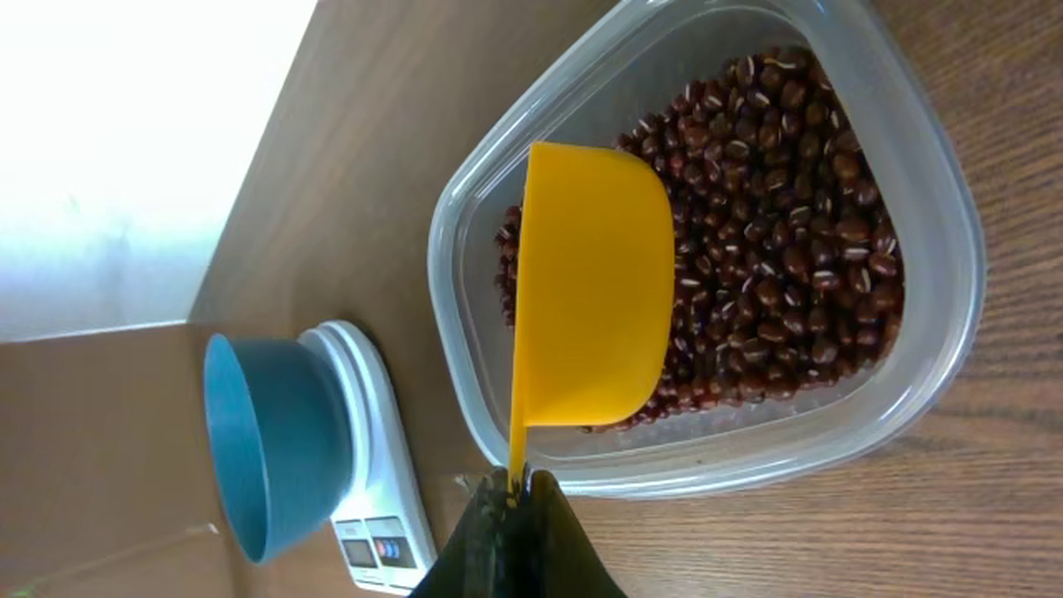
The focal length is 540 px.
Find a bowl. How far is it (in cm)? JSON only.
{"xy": [278, 429], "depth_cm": 34.2}
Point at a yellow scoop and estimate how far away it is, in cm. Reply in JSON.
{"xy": [595, 273], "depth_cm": 10.6}
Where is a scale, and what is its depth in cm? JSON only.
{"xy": [377, 515], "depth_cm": 40.4}
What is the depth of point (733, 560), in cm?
20.7
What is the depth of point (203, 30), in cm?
45.4
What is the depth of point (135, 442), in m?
1.003
